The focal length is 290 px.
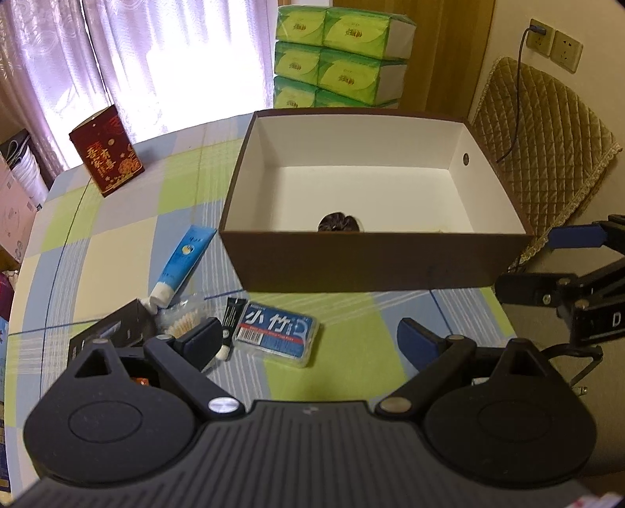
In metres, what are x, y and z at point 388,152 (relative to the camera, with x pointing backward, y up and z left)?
(-0.460, 0.170, -0.127)

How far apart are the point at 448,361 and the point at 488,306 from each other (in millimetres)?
320

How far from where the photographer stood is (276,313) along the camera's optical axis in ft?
1.027

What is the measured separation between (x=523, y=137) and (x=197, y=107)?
4.524ft

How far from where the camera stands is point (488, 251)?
28.0 centimetres

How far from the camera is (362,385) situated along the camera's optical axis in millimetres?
290

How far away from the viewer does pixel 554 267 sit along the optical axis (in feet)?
2.062

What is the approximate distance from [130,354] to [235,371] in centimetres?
24.1

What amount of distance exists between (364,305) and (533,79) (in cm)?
69.9

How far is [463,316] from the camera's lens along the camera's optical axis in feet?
1.083

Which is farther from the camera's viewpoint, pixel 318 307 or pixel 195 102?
pixel 195 102

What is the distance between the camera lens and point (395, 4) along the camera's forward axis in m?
0.471

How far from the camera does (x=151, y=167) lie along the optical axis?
1.692 feet

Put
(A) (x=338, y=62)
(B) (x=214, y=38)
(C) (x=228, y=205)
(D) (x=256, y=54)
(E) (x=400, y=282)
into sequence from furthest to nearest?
(D) (x=256, y=54) → (B) (x=214, y=38) → (A) (x=338, y=62) → (E) (x=400, y=282) → (C) (x=228, y=205)

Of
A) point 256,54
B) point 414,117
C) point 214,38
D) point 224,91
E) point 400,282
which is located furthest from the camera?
point 224,91

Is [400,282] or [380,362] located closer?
[380,362]

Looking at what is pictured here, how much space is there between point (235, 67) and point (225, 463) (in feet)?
4.871

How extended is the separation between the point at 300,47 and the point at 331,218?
0.367 m

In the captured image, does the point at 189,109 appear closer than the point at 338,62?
No

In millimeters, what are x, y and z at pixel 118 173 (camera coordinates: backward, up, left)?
(-460, 153, 372)

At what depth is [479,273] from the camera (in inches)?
12.59

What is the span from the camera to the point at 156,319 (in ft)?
1.092

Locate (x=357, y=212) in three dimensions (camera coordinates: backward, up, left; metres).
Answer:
(-0.429, 0.061, -0.066)
